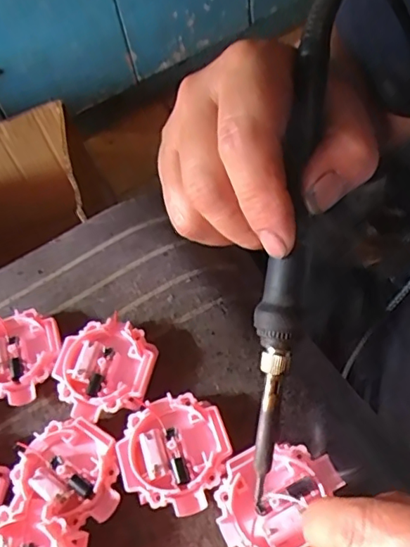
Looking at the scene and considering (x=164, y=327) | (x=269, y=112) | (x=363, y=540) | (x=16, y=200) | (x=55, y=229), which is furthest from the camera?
(x=55, y=229)

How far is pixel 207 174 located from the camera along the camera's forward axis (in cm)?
20.5

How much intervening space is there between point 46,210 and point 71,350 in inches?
24.42

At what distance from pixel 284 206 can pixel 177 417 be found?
123 mm

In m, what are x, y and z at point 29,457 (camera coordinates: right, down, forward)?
(-0.088, 0.092, 0.262)

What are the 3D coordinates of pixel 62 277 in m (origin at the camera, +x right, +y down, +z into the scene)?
(-0.088, 0.002, 0.330)

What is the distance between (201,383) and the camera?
27.6 centimetres

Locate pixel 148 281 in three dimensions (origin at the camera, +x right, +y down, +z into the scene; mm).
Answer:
(-34, 5, 315)

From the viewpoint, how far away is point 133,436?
253 mm

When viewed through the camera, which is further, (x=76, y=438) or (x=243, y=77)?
(x=76, y=438)

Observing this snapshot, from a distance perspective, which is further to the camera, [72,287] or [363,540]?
[72,287]

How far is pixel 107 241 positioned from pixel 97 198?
1.572 feet

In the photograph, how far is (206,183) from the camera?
0.205 metres

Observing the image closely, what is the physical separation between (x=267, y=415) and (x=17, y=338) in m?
0.154

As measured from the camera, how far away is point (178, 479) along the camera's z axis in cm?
23.8

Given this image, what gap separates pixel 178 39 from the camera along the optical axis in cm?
138.4

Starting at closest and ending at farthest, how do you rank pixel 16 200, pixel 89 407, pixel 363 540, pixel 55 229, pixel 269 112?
1. pixel 363 540
2. pixel 269 112
3. pixel 89 407
4. pixel 16 200
5. pixel 55 229

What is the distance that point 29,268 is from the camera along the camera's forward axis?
33.7 cm

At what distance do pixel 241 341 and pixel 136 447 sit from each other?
0.078 meters

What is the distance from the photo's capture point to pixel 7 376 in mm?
284

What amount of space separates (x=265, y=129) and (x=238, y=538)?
0.169 metres

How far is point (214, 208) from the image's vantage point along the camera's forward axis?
0.209 metres

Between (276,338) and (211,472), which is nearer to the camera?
(276,338)
